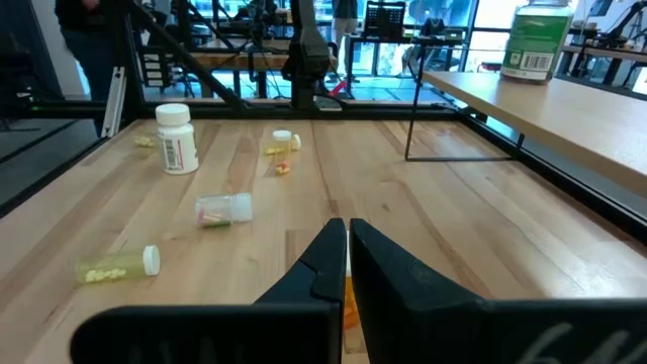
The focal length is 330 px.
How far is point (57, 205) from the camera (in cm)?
39.7
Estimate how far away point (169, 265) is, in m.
0.31
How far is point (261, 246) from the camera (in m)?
0.34
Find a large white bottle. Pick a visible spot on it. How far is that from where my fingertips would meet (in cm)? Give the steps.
Where the fingertips would meet: pixel (353, 233), depth: about 10.9 cm
Large white bottle: pixel (176, 137), depth: about 45.7 cm
Ahead = object depth - fingertip depth = 45.7 - 10.9 = 34.8 cm
Right of the fingertips: about -21.5 cm
Down from the fingertips: about -7.6 cm
Total distance = sqrt(ahead^2 + right^2 + down^2) = sqrt(34.8^2 + (-21.5)^2 + (-7.6)^2) = 41.6 cm
